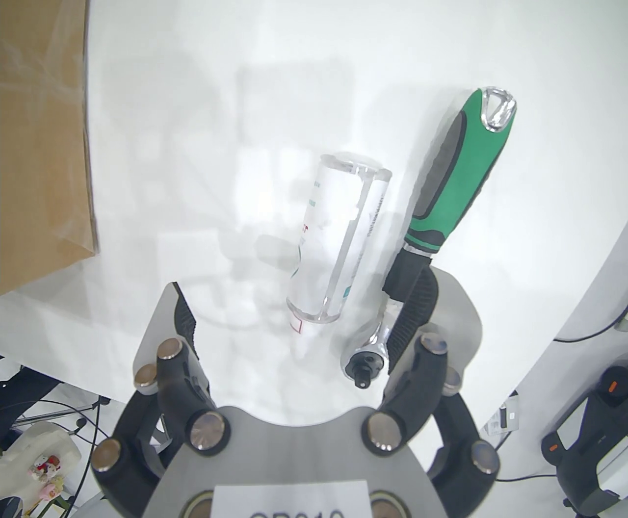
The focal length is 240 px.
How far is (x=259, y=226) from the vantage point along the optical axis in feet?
0.56

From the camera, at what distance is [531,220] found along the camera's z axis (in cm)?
14.0

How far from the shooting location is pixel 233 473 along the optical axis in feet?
0.16

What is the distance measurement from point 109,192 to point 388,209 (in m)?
0.21

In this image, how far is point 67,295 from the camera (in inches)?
8.84

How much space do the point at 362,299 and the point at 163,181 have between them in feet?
0.56

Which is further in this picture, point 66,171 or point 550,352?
point 550,352

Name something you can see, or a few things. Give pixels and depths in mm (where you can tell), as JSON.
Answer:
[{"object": "green handle", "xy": [457, 171], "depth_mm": 116}, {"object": "clear bottle", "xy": [339, 241]}]

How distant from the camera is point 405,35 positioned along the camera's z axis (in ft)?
0.38

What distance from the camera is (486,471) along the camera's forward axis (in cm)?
5.9

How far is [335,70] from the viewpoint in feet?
0.42

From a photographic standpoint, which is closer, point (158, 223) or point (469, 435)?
point (469, 435)

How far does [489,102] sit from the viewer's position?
10.4cm

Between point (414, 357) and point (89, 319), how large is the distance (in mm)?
300

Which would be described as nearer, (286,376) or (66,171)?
(66,171)

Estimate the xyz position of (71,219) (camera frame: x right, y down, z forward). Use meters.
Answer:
(-0.168, -0.030, 0.163)

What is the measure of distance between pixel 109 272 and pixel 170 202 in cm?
9.6

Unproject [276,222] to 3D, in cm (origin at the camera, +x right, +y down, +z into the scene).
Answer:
(-2.1, -2.5, 16.8)
